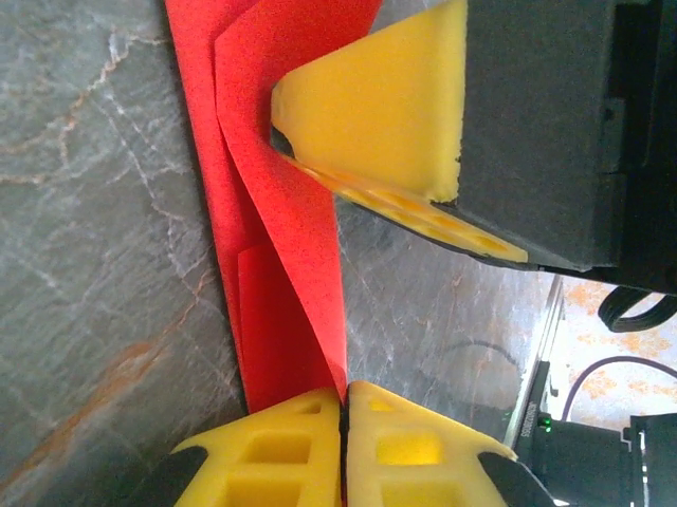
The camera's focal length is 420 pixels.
In the gripper's forward direction, the gap from the tips to the red paper at column 273, row 222 measures one centimetre.
Pointing the fingers straight at the red paper at column 273, row 222 calls for a shift of one centimetre to the left and four centimetres up.
